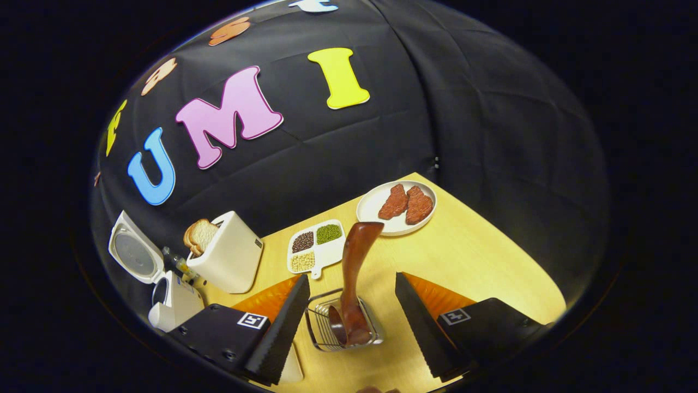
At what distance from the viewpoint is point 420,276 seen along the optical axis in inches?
10.17

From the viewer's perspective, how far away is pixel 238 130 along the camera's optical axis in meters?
0.45

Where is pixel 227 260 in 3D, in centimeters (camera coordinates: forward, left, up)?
(31.5, 29.0, -15.8)

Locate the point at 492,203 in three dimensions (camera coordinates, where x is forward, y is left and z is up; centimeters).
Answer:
(61.6, -66.2, -1.5)

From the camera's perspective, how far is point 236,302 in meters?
0.31

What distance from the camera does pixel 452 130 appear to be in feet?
2.01

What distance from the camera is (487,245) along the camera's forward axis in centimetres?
24.5

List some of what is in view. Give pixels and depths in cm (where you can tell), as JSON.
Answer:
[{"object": "dark brown wooden spoon", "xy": [350, 282], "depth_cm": 15.9}, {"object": "round light-wood table", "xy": [479, 256], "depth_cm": 23.8}, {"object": "small wire chopstick holder", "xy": [322, 319]}]

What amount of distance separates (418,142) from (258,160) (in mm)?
655

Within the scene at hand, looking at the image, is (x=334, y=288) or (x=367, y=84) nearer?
(x=334, y=288)

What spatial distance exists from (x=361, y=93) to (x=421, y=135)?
13.47 inches

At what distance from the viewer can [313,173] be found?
0.61 m

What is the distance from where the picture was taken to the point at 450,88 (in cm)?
48.3

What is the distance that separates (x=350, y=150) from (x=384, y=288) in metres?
0.52

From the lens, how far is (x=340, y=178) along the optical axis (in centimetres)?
65.0

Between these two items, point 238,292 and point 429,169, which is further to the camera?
point 429,169

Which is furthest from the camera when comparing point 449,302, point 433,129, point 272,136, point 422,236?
point 433,129

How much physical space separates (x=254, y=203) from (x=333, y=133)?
406mm
